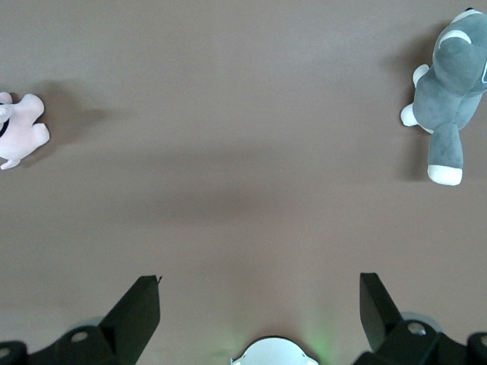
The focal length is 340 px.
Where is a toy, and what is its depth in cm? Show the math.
Pixel: (20, 136)
Opposite edges: (23, 96), (23, 158)
Apparent span = 158 - 96 = 62 px
True span ≈ 11.2 cm
Depth = focal length · true span / apparent span = 340 · 11.2 / 62 = 61.4 cm
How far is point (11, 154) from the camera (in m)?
0.598
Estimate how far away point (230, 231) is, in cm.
67.7
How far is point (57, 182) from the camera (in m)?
0.662
